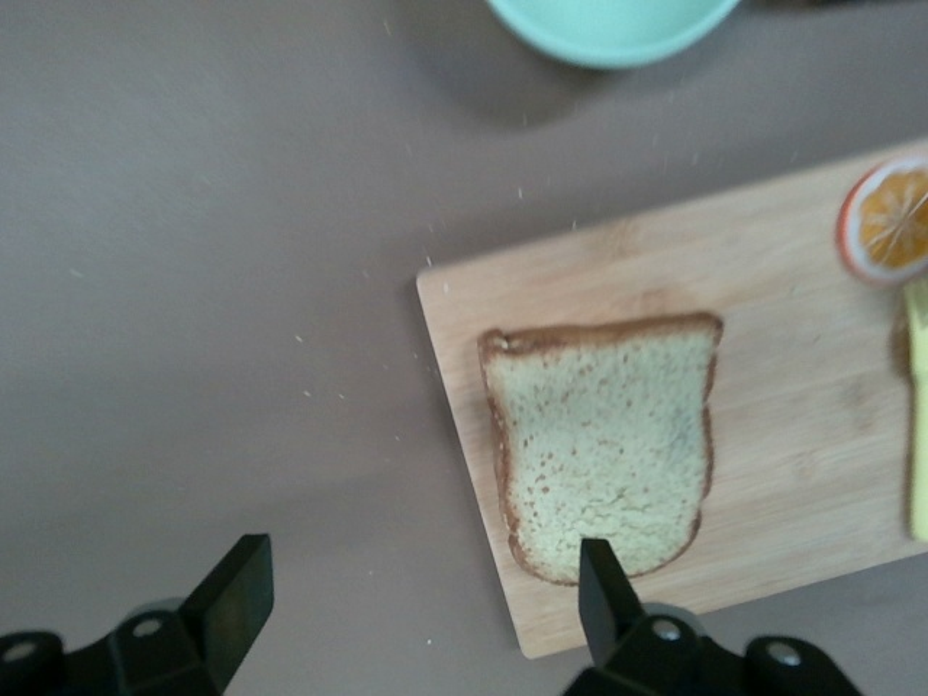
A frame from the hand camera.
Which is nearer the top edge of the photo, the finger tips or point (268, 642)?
the finger tips
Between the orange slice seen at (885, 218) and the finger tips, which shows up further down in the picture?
the finger tips
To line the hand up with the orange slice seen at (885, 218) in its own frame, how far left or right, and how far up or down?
21.3 cm to the right, 11.1 cm up
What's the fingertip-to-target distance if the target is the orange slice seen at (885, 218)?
26.7 cm
